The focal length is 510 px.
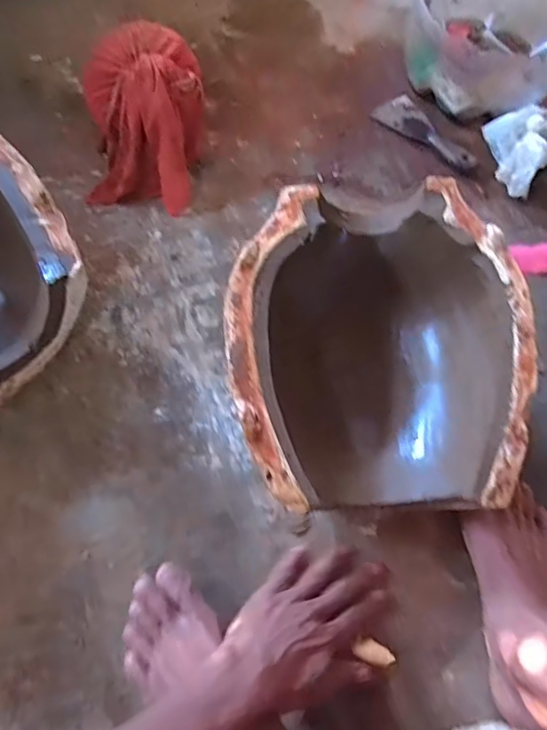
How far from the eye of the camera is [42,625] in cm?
50.5

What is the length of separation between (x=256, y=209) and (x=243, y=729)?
1.949 feet

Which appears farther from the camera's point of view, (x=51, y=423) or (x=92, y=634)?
(x=51, y=423)

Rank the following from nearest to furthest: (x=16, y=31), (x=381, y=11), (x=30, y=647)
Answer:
(x=30, y=647), (x=16, y=31), (x=381, y=11)

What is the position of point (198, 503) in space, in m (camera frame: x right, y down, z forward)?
(-0.083, 0.152, 0.558)

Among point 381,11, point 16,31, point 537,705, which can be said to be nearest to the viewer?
point 537,705

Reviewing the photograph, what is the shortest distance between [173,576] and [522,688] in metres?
0.33

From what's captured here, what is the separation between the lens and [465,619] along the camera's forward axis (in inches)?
20.43

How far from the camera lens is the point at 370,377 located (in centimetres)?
55.9

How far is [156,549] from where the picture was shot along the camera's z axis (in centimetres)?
53.8

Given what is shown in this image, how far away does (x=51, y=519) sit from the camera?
0.54m

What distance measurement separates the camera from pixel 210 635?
0.46 metres

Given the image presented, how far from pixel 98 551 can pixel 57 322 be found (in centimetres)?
24.6

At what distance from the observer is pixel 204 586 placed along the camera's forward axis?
519 mm

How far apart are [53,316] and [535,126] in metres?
0.67

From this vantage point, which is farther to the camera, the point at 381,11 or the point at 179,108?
the point at 381,11

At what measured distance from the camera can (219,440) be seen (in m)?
0.58

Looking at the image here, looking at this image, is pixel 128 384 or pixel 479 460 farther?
pixel 128 384

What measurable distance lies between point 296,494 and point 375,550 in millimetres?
157

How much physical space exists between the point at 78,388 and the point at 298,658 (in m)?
0.38

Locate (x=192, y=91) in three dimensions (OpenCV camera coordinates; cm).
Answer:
(-10.6, -35.6, 65.7)

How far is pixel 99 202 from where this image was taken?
0.71 metres

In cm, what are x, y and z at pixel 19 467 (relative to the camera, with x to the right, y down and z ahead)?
(-28.0, 11.3, 55.8)
